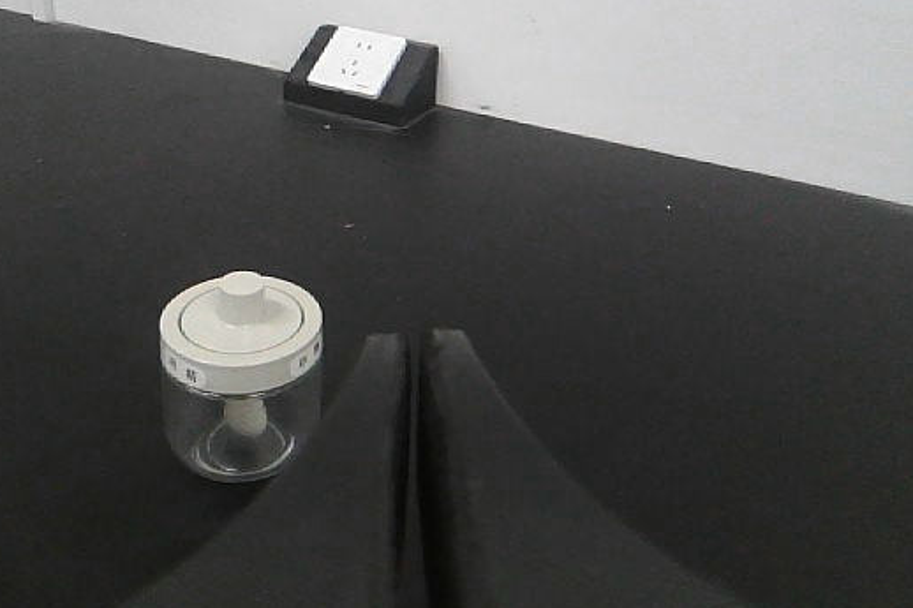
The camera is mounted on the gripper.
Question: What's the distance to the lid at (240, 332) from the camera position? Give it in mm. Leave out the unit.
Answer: 426

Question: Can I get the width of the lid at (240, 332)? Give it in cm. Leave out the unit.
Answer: 7.6

